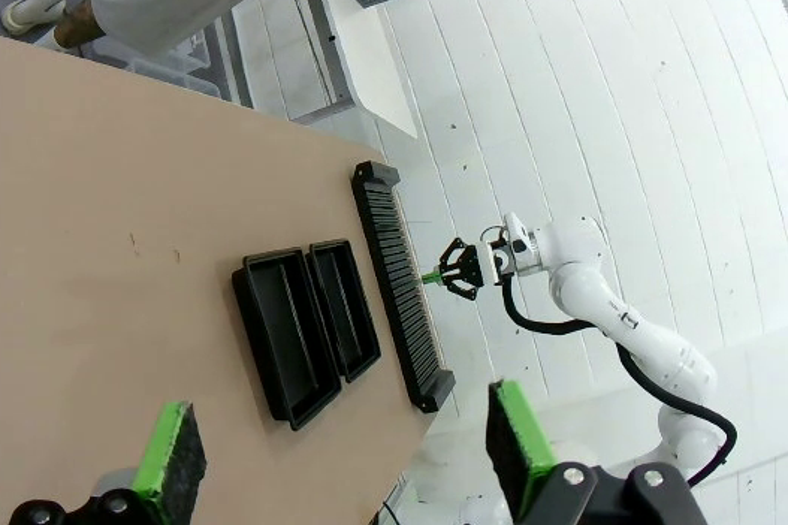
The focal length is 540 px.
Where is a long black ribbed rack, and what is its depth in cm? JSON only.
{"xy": [428, 382], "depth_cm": 100.8}
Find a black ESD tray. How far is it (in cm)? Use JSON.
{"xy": [272, 284], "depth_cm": 63.5}
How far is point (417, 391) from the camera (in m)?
0.963
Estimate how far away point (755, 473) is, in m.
1.620
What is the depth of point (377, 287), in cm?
96.0
